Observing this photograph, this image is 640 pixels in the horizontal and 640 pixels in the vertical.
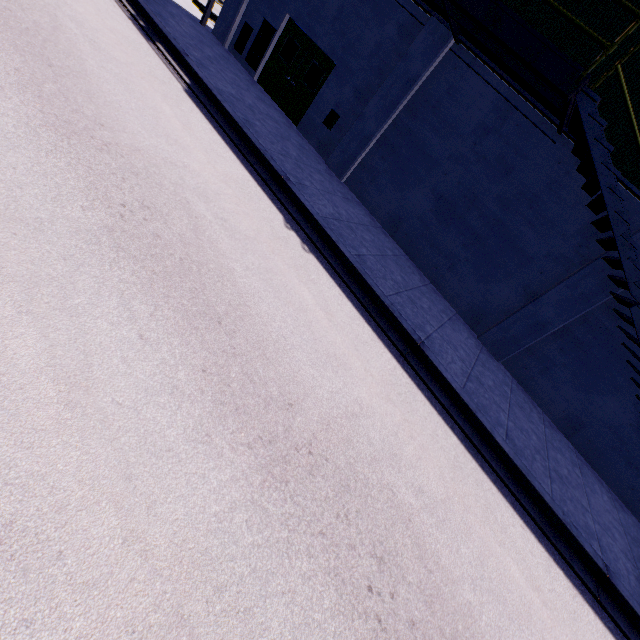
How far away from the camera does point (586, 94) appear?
19.4 ft

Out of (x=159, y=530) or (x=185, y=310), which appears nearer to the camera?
(x=159, y=530)

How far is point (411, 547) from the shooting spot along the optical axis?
11.7ft

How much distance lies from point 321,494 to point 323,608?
864 mm

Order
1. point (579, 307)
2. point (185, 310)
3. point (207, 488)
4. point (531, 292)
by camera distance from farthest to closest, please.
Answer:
point (531, 292) > point (579, 307) > point (185, 310) > point (207, 488)

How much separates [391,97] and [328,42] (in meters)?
3.37

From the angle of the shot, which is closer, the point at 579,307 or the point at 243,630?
the point at 243,630

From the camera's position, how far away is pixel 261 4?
476 inches

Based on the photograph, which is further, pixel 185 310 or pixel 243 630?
pixel 185 310

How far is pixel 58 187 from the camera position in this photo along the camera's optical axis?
3.54 m

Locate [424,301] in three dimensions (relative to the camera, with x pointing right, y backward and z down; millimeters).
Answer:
(2868, -8781, -508)

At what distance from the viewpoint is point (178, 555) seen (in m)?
2.22

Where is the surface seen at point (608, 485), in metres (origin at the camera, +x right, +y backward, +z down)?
(8.05, -8.93, 4.62)

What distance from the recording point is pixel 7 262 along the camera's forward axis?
8.87 feet

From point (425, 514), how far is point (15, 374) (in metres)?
4.41

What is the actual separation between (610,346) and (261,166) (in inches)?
398

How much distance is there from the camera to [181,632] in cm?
199

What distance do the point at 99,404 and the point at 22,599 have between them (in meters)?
1.15

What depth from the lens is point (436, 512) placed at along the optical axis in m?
4.17

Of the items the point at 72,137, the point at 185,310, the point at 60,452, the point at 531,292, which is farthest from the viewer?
the point at 531,292

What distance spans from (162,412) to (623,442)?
11.4 meters

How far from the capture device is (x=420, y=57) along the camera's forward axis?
9.41 m

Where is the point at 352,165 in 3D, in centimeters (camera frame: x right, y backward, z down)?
(113, -1109, -535)
